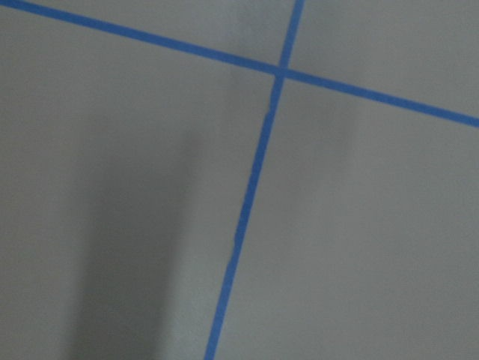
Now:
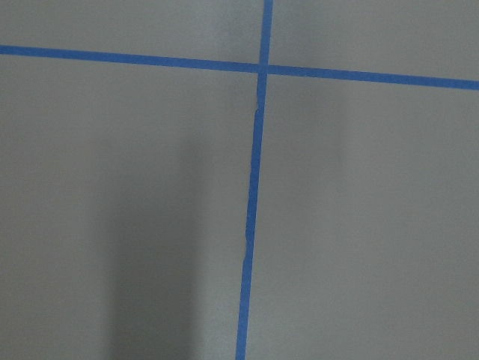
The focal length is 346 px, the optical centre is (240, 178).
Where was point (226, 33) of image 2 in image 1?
[249, 28]
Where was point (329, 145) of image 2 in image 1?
[334, 162]
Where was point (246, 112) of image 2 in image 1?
[256, 113]
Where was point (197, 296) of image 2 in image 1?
[175, 292]
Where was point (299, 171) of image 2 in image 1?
[299, 182]
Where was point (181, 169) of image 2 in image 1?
[180, 159]
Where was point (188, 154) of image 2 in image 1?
[189, 145]
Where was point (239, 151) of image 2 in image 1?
[243, 152]
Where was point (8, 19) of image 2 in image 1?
out of view
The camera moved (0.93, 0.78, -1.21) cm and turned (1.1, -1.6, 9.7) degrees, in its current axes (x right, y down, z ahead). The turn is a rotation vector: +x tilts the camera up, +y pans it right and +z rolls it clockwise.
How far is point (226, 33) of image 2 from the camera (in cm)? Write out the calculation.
Same point in image 1: (249, 28)
Lens distortion: small
With the camera's turn undone = (249, 28) rotated by (-1.1, 1.6, -9.7) degrees = (234, 36)
Disparity in x = 234 − 226 = 8 px, too small to triangulate
Estimated depth ≈ 37.6 cm
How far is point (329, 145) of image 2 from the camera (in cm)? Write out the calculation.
Same point in image 1: (334, 162)
Lens distortion: small
With the camera's turn undone = (334, 162) rotated by (-1.1, 1.6, -9.7) degrees = (341, 152)
Disparity in x = 341 − 329 = 12 px
Pixels from centre = 341 − 240 = 101 px
Depth = (focal length × move right − pixels from centre × move ahead) ÷ disparity = (346 × 0.93 − 101 × (-1.21)) ÷ 12 = (321.78 − (-122.21)) ÷ 12 = 443.99 ÷ 12 = 37.0 cm
